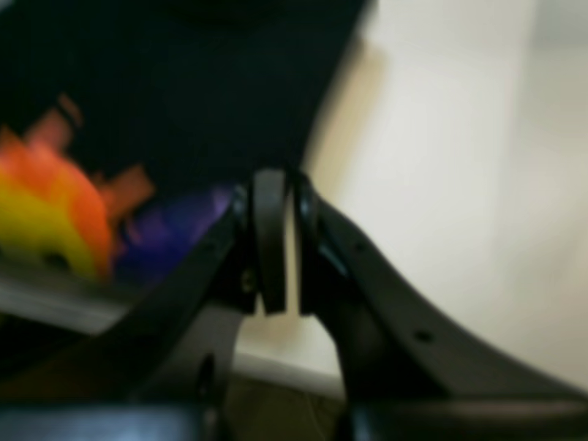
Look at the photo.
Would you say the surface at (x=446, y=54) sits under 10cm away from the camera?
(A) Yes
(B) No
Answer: B
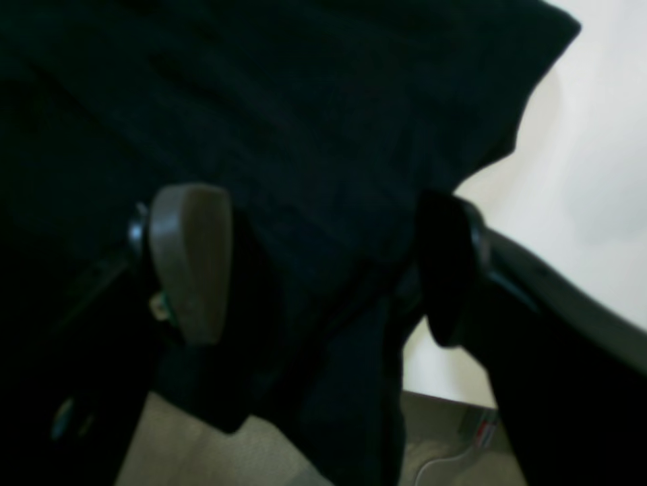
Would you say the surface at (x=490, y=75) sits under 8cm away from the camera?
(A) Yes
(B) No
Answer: B
